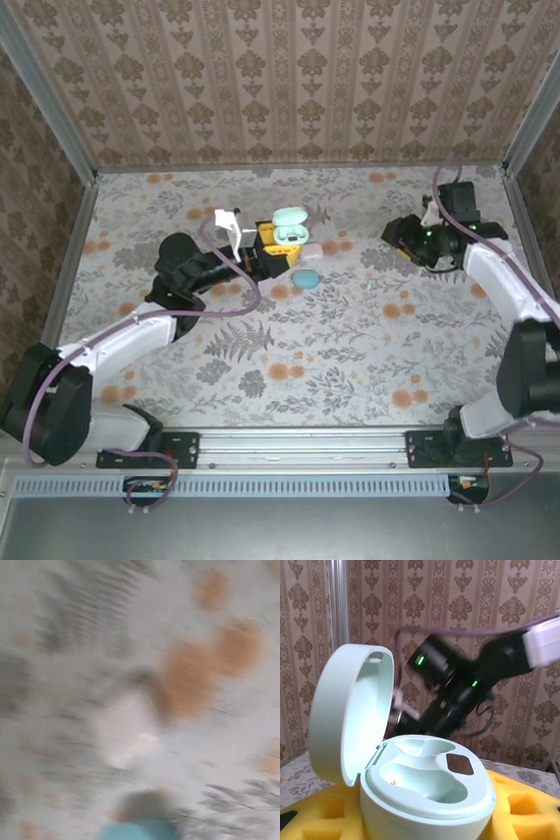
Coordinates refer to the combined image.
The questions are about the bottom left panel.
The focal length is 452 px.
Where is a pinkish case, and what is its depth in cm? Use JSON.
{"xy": [127, 727], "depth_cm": 28.6}
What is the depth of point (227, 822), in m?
0.270
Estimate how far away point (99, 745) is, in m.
0.307
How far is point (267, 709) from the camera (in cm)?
24.5
